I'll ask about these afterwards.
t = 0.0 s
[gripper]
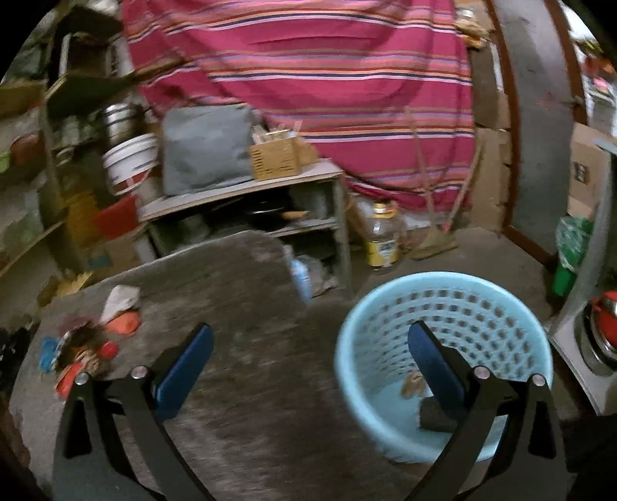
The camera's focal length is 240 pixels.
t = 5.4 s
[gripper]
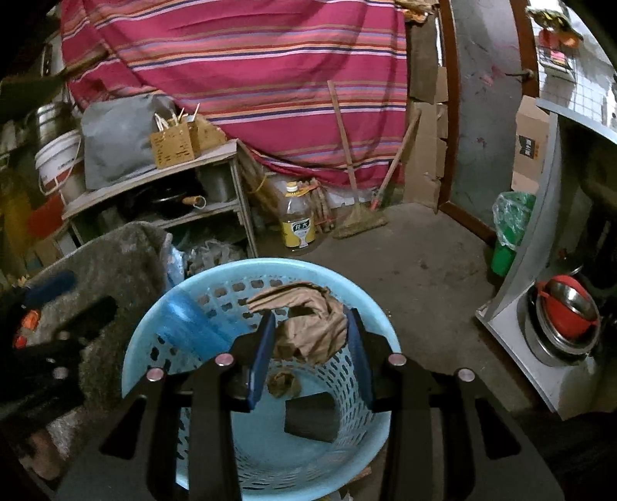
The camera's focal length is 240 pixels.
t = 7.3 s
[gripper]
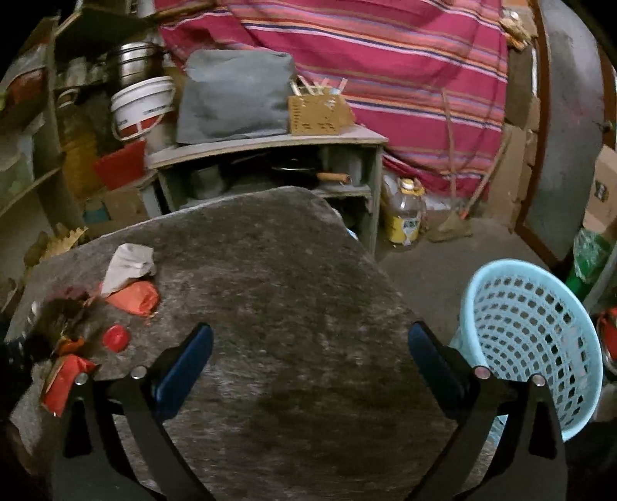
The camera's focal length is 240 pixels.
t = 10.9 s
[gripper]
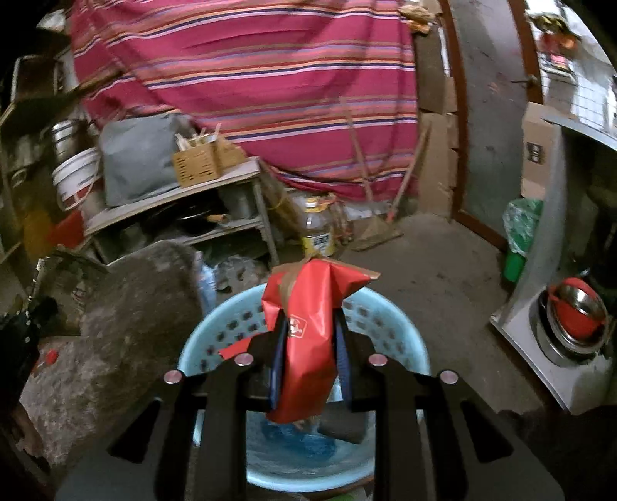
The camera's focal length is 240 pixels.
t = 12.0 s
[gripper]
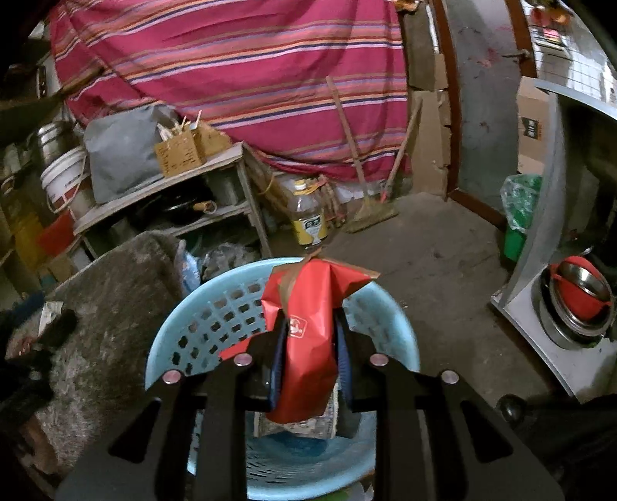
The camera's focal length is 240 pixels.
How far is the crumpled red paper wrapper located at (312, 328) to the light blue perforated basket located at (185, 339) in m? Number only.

0.209

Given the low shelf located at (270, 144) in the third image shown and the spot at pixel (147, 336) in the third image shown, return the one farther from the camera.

low shelf located at (270, 144) in the third image shown

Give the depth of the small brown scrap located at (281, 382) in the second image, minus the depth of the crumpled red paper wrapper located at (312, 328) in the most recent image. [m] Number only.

0.243

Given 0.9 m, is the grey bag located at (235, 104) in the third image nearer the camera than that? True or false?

true

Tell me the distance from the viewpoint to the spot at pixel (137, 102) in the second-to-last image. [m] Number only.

0.732

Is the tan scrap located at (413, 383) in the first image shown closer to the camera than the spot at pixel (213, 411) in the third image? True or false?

false

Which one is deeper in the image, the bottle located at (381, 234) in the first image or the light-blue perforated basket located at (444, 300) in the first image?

bottle

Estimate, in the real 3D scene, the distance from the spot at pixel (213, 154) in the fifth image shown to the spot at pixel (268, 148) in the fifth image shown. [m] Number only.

0.360

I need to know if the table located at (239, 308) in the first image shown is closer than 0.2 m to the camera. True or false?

false

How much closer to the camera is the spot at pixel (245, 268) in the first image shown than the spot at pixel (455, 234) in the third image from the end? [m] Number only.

0.736

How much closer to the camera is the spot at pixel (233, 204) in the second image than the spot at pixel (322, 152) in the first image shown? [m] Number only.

0.288

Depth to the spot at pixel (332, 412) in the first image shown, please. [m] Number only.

0.172

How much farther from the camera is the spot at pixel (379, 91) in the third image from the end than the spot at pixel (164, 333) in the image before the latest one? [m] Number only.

0.603

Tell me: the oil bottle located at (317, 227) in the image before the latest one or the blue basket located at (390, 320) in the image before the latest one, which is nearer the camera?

blue basket

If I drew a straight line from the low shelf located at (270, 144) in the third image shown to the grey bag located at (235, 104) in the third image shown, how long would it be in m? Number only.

0.208

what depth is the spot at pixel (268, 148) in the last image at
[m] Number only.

1.083

